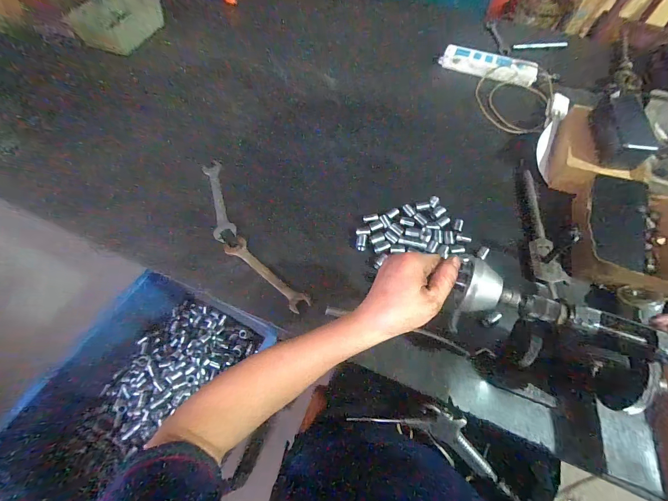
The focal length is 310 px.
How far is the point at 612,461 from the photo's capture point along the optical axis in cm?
37.5

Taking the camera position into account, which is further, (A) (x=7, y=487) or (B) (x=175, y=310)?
(B) (x=175, y=310)

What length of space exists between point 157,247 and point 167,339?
188 mm

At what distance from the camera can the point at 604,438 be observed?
1.259 feet

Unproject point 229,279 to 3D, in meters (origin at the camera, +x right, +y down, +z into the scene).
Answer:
(-0.258, 0.071, 0.760)

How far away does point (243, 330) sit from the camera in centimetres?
63.6

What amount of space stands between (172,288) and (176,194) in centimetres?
20.2

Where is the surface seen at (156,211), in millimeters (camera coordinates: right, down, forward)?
(-354, -77, 619)

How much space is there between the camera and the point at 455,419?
0.413 meters

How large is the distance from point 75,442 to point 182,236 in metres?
0.406

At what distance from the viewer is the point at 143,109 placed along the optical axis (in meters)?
0.511

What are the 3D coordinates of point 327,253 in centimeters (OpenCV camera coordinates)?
(-1.1, 0.6, 49.8)

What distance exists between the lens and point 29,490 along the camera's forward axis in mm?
484

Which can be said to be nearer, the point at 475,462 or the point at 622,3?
the point at 475,462

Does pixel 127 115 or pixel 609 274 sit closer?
pixel 609 274

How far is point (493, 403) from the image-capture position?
412 millimetres

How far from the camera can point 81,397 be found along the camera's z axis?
21.45 inches

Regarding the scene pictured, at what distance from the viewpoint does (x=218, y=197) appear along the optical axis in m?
0.561

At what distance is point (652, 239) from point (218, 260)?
0.814 metres

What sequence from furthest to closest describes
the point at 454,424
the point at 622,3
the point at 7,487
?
the point at 622,3 → the point at 7,487 → the point at 454,424

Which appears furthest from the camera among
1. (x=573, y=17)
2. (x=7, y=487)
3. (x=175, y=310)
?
(x=573, y=17)

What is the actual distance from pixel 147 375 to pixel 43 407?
0.144 meters

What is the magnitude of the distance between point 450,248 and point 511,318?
0.426 ft
